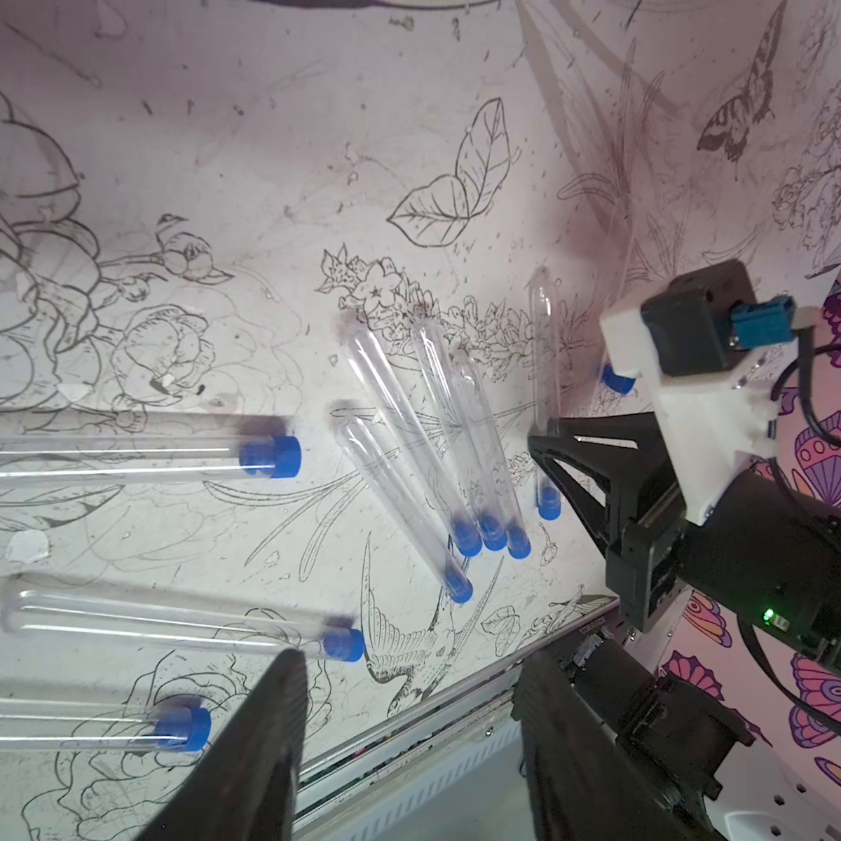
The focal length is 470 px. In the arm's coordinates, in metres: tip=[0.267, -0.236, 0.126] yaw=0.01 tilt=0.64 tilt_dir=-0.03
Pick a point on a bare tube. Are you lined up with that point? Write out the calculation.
Bare tube: at (41, 611)
Going straight down, the gripper lands at: (235, 434)
Offset right in the picture ≈ -0.071 m
Offset up in the picture ≈ -0.043 m
Picture right, in the arm's axes = (cos(yaw), sin(yaw)) = (cos(0.01), sin(0.01)) = (1.000, 0.010)
Picture up, in the arm's axes = (-sin(yaw), cos(yaw)) = (-0.010, 1.000)
Move = offset right × picture right + offset up × picture up = -0.071 × (1.000, 0.010) + (-0.043) × (-0.010, 1.000) = (-0.071, -0.044) m
Goal = tip + move = (0.267, -0.236) + (-0.071, -0.044) = (0.196, -0.280) m
Length of the move = √((-0.071)² + (-0.044)²) = 0.084 m
Lined up (within 0.02 m)? 0.084 ≥ 0.02, so no
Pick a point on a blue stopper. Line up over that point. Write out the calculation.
Blue stopper: at (345, 640)
Going straight down, the gripper lands at: (235, 434)
Offset right in the picture ≈ 0.033 m
Offset up in the picture ≈ -0.125 m
Picture right, in the arm's axes = (cos(yaw), sin(yaw)) = (cos(0.01), sin(0.01)) = (1.000, 0.010)
Picture up, in the arm's axes = (-sin(yaw), cos(yaw)) = (-0.010, 1.000)
Move = offset right × picture right + offset up × picture up = 0.033 × (1.000, 0.010) + (-0.125) × (-0.010, 1.000) = (0.034, -0.125) m
Goal = tip + move = (0.267, -0.236) + (0.034, -0.125) = (0.301, -0.361) m
Length of the move = √(0.034² + (-0.125)²) = 0.130 m
Lined up before the move (within 0.02 m)? 0.130 ≥ 0.02, so no
